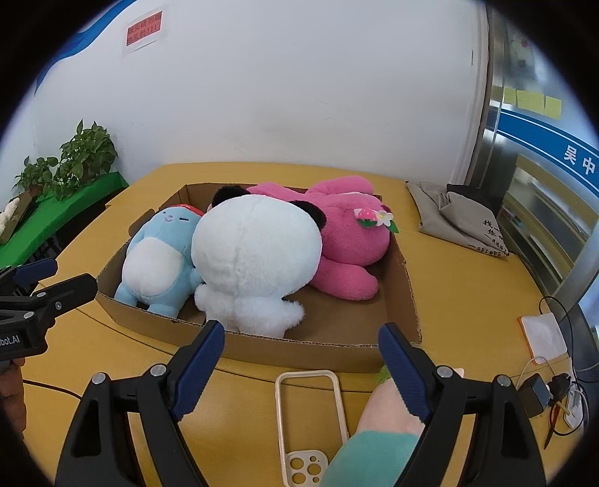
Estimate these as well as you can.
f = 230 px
Prompt: Estimate, in the real 3D scene, the distance from pixel (276,103) to pixel (212,242). I need it in cm. Leave out the unit.
Response: 72.8

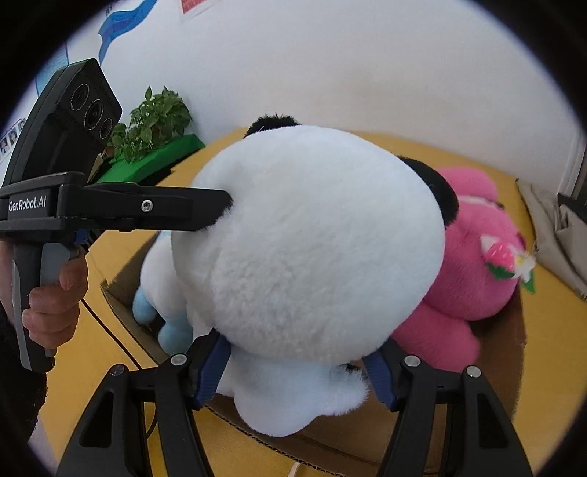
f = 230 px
Prompt: Estimate, in the real 3D scene, the distance from pixel (221,95) to pixel (301,264). I need it in cm. Leave out the unit.
Response: 106.4

